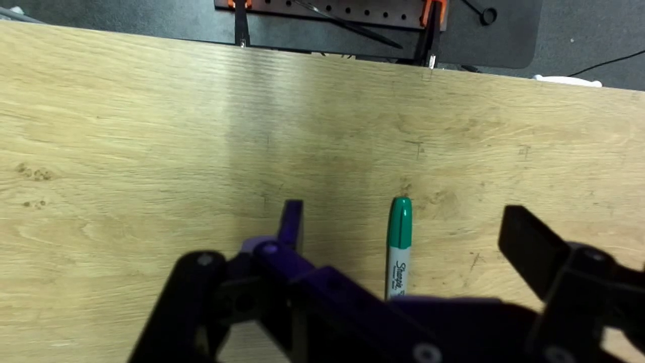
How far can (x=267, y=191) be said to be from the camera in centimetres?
35.7

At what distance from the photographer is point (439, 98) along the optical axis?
1.222 feet

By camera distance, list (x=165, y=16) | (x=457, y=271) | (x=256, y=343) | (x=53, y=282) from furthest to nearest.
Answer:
(x=165, y=16)
(x=457, y=271)
(x=256, y=343)
(x=53, y=282)

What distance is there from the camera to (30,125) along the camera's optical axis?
0.997 feet

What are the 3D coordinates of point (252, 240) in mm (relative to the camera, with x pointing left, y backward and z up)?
(64, -323, -50)

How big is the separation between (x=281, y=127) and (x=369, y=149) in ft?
0.295

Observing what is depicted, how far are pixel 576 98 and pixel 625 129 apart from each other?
3.20 inches

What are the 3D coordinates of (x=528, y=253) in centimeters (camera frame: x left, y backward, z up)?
(-7.6, -13.7, -2.6)

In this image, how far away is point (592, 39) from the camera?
1312mm

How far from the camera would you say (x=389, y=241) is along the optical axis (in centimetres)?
38.9

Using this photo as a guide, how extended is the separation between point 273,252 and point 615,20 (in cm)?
170.1

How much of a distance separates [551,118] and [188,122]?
376mm

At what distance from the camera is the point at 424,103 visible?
0.370 metres

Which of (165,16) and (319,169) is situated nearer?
(319,169)

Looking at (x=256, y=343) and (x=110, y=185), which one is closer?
(x=110, y=185)

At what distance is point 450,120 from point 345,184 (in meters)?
0.127

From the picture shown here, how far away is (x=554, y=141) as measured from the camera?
0.412 metres

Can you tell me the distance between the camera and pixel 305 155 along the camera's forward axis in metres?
0.357

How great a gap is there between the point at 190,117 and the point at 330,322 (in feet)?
0.942

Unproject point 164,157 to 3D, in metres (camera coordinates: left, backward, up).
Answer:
(0.144, -0.331, 0.023)

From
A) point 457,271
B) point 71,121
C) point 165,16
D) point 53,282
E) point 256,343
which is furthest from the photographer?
point 165,16

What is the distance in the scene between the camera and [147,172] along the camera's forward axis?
331 mm

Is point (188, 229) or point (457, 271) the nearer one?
point (188, 229)
